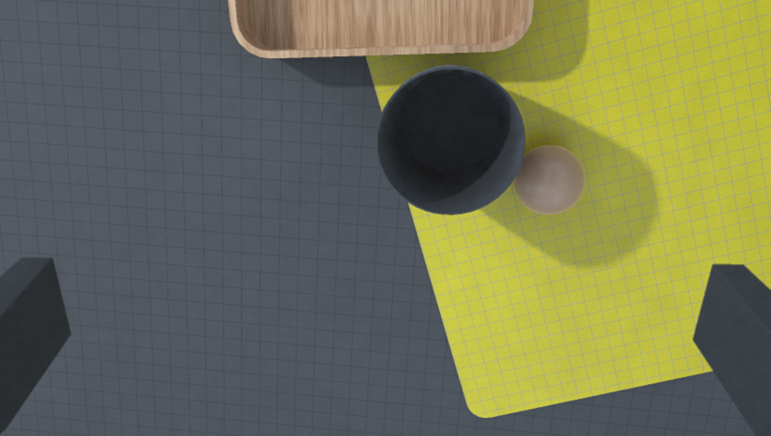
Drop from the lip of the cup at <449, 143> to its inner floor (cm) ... 7.0
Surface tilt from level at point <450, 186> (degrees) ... 83
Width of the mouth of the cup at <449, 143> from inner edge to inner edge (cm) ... 7.1
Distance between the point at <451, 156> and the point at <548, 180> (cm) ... 6.3
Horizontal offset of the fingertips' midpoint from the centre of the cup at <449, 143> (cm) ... 1.8
